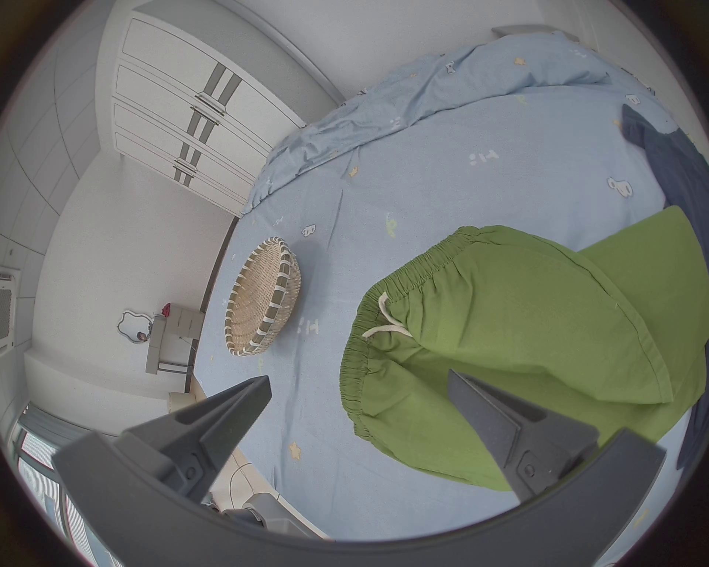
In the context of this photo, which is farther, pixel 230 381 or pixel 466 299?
pixel 230 381

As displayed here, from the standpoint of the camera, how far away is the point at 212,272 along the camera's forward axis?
2661mm

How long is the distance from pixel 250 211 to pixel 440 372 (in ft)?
3.724

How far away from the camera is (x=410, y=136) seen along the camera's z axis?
1.201 feet

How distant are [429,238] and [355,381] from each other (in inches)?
8.49

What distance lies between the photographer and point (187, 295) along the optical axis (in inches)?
90.60

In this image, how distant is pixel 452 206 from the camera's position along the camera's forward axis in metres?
0.257

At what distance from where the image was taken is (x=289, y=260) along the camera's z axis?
347mm

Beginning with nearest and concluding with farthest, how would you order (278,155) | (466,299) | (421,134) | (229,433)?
(229,433) → (466,299) → (421,134) → (278,155)

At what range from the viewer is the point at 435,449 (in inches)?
5.22

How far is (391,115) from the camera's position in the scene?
39.5cm

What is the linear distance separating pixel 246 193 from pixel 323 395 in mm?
1915

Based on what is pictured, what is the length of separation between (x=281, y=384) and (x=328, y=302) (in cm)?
19.7

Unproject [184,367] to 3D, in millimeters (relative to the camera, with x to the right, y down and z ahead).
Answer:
(-2735, 1347, 2310)

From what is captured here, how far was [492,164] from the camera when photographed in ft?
0.758

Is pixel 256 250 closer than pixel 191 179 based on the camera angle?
Yes

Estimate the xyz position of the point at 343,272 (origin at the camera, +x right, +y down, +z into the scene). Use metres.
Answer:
(-0.019, -0.021, 0.343)

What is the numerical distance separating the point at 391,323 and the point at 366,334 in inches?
1.31

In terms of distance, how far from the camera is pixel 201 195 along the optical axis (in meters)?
1.586

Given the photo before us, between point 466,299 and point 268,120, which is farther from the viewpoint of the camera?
point 268,120

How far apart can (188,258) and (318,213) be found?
2.950 meters

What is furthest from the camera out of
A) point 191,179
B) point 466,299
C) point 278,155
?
point 191,179

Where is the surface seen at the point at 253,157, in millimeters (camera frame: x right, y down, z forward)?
(-742, -935, 1162)
